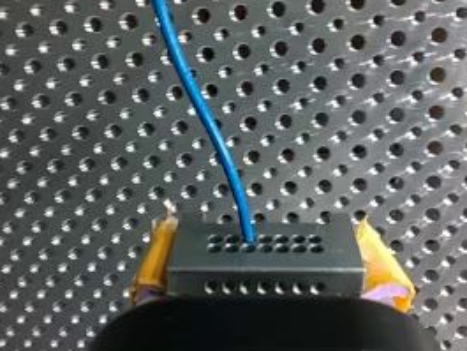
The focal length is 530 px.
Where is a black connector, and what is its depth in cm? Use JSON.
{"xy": [265, 249], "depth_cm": 11.5}
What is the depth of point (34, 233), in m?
0.340
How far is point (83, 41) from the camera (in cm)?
29.7
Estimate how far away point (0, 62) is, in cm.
30.2
